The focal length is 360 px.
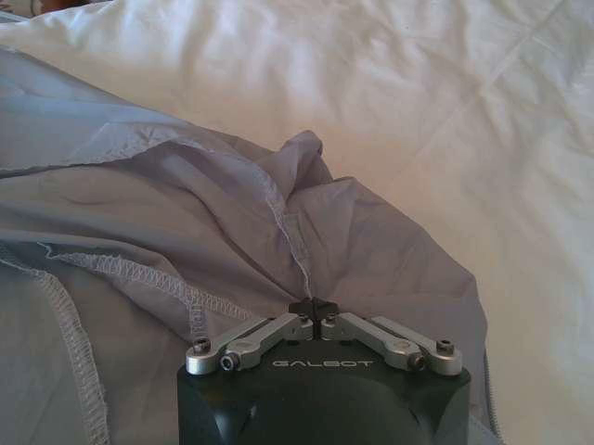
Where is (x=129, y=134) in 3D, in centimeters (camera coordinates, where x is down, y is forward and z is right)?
(-6.2, 24.8, -11.2)

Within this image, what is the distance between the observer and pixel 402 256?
250mm

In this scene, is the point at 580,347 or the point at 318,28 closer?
the point at 580,347

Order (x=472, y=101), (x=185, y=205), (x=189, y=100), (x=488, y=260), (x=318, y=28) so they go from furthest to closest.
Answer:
(x=318, y=28) > (x=472, y=101) > (x=189, y=100) > (x=488, y=260) > (x=185, y=205)

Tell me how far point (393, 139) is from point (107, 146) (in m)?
0.241

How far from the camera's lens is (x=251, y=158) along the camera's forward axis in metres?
0.271

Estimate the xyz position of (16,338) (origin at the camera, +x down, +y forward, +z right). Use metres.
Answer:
(0.063, 0.198, -0.152)

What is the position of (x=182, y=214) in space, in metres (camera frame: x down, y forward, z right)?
(-0.007, 0.234, -0.071)

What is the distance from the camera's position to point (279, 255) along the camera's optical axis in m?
0.238

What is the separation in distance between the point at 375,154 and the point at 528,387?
20.9cm

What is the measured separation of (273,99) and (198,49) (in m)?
0.107

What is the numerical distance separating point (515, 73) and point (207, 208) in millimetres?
417

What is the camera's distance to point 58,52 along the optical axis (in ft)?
1.165

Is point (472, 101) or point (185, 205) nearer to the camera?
point (185, 205)

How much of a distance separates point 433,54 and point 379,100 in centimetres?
13.6

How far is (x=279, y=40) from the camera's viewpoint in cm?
40.0

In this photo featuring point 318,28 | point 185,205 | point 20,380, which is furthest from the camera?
point 318,28

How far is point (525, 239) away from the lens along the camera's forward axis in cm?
30.1

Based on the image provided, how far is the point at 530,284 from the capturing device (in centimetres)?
27.9

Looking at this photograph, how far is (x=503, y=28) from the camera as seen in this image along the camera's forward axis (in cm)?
50.6

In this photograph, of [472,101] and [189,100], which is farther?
[472,101]

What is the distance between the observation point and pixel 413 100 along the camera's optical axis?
373mm

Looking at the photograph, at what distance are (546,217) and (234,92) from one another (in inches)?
12.05
